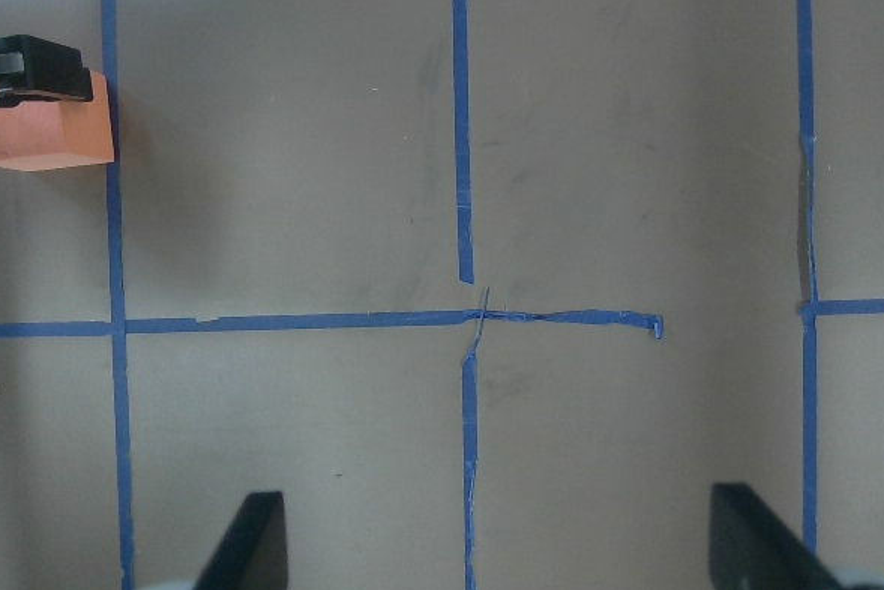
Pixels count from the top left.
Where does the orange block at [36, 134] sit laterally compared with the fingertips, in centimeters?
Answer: 26.0 left
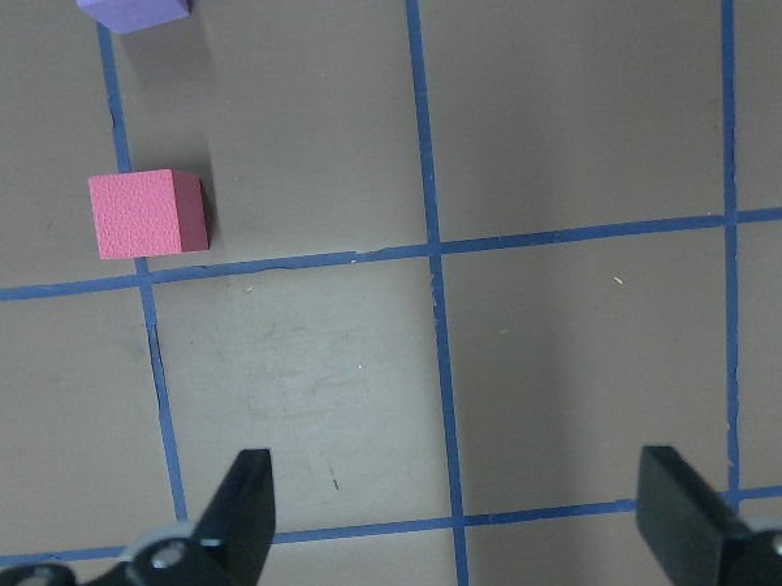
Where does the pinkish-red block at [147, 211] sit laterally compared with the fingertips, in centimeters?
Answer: 20.5 left
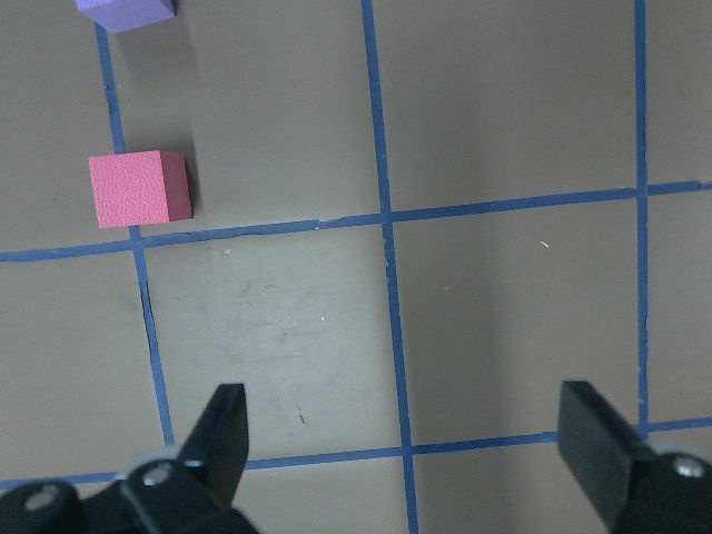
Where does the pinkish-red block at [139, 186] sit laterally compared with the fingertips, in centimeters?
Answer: 20.4 left
